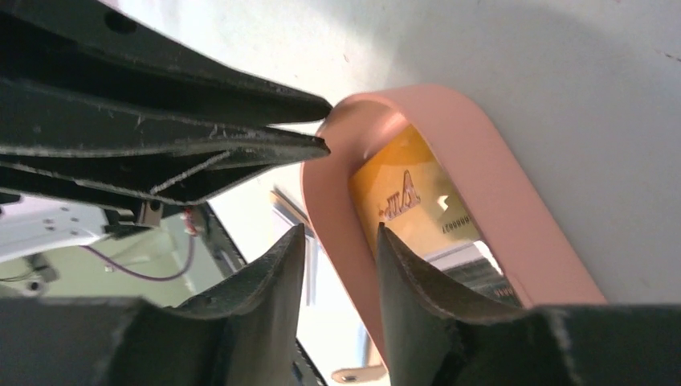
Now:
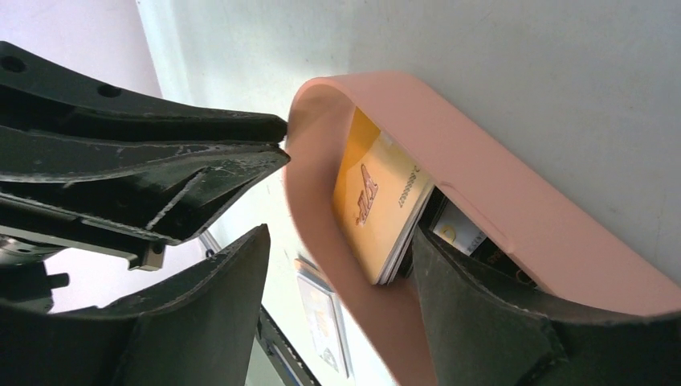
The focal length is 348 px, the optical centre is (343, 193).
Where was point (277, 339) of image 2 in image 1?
[226, 246]
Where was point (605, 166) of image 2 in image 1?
[661, 246]
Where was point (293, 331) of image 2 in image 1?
[249, 247]
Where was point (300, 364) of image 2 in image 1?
hidden
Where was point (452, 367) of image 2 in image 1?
on the gripper
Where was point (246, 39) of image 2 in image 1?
out of view
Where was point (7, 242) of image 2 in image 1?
out of view
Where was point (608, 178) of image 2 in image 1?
[658, 257]
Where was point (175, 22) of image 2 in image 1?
out of view
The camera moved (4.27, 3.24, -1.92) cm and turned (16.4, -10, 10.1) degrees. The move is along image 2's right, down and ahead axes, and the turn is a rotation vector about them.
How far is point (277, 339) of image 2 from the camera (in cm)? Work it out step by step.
Same point in image 1: (226, 246)
Lens distortion: small
Corrected for the turn = (226, 246) rotated by (-16.4, 10, -10.1) degrees = (303, 367)
Shift in y = 367 − 339 = 28 px
Pixels from centre = 367 − 193 = 174 px
Depth = (focal length × move down − pixels from centre × move ahead) / shift = (348 × 3.24 − 174 × (-1.92)) / 28 = (1127.52 − (-334.08)) / 28 = 1461.6 / 28 = 52.2 cm
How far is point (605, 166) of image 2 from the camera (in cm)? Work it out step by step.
Same point in image 1: (661, 246)
Lens distortion: small
Corrected for the turn = (661, 246) rotated by (-16.4, 10, -10.1) degrees = (844, 297)
Shift in x = 844 − 605 = 239 px
Pixels from centre = 844 − 343 = 501 px
Depth = (focal length × move right − pixels from centre × move ahead) / shift = (348 × 4.27 − 501 × (-1.92)) / 239 = (1485.96 − (-961.92)) / 239 = 2447.88 / 239 = 10.2 cm
